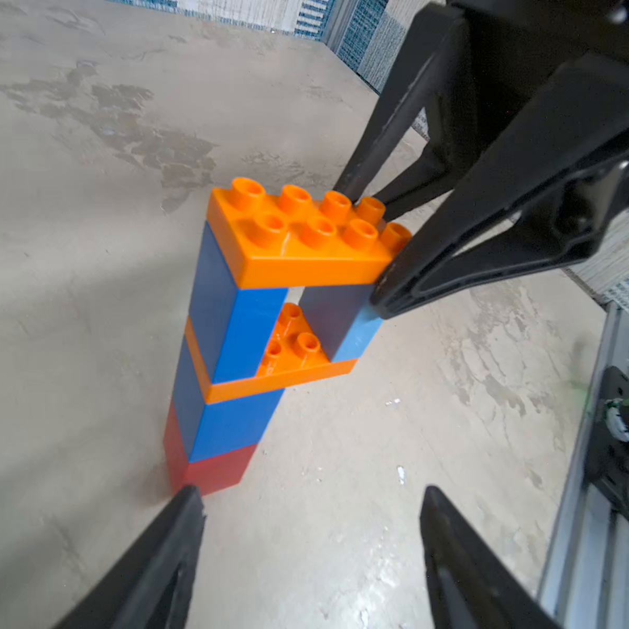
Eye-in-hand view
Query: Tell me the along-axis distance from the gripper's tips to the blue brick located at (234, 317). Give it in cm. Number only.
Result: 2.1
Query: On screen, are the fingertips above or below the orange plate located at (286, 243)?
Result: Below
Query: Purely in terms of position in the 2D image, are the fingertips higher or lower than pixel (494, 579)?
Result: Higher
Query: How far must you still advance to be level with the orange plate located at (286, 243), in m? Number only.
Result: 0.028
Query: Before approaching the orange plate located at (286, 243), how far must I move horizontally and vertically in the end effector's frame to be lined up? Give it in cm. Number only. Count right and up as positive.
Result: -0.7, 6.0
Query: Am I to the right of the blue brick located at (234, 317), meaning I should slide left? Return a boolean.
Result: True
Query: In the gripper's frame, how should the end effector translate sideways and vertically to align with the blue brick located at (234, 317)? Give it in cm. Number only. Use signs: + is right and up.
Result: -2.2, 4.3
